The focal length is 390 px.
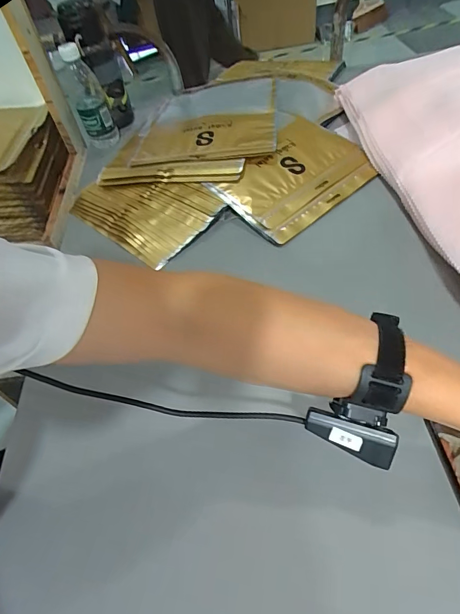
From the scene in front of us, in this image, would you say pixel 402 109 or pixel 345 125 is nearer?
pixel 402 109

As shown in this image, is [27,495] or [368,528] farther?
[27,495]

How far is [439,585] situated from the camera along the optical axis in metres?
0.29

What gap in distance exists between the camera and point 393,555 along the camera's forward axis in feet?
0.99

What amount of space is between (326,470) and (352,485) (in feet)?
0.08

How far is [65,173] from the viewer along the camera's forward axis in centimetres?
75.8

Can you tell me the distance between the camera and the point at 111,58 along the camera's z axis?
743 millimetres

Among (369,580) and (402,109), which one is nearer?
(369,580)

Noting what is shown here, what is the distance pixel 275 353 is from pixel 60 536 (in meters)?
0.26

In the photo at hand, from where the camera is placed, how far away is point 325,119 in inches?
28.06

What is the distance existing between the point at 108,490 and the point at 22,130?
631mm

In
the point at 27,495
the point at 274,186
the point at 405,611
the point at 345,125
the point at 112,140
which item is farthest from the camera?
the point at 112,140

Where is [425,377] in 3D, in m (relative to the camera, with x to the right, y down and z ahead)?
(0.138, 0.050, 0.275)

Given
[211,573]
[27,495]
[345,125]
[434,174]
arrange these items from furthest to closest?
[345,125] > [434,174] > [27,495] > [211,573]

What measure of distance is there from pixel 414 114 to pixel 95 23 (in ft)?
1.90

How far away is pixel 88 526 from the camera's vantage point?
0.35m

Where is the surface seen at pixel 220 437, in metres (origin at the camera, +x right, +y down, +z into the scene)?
(-0.009, 0.126, 0.376)

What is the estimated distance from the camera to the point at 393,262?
512mm

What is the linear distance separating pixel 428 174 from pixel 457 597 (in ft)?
1.55

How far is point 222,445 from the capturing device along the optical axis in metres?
0.37

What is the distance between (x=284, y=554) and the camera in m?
0.32

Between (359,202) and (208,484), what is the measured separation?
0.43 metres

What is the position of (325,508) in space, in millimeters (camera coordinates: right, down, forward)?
(82, 171, 332)
